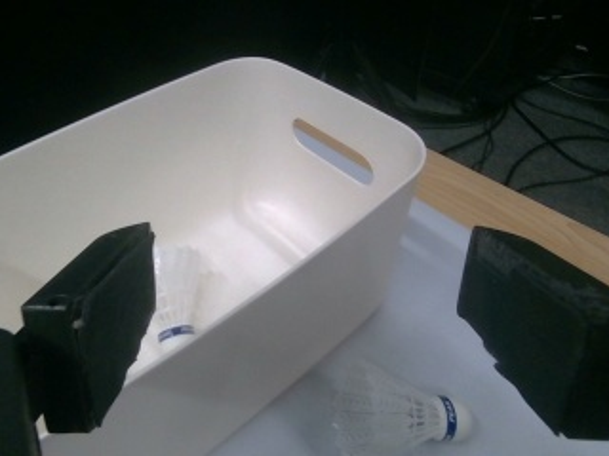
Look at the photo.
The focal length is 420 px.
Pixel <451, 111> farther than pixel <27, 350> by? about 1.507 m
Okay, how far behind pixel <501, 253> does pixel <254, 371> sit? about 0.131 m
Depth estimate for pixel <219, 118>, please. about 0.331 m
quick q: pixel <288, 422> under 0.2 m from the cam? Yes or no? no
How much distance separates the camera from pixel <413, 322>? about 0.324 m
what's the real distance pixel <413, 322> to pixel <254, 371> about 0.153 m
